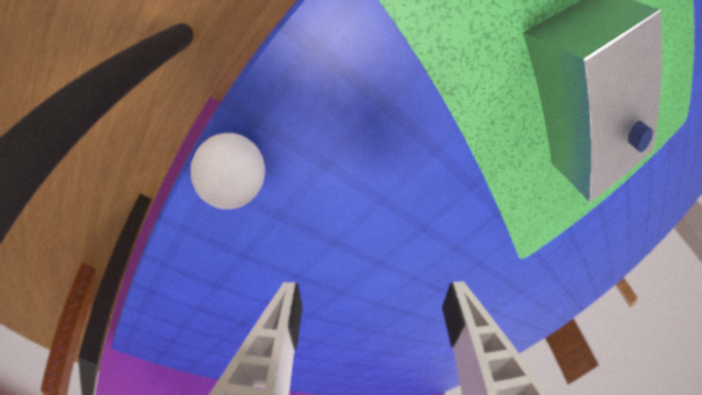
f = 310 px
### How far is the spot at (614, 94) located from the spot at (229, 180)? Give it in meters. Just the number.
0.205

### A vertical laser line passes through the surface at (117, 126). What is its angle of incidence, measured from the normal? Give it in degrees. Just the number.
0

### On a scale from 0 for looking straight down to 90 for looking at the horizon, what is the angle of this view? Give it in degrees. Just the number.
41

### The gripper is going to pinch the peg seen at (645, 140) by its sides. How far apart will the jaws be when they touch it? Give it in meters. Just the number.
0.018

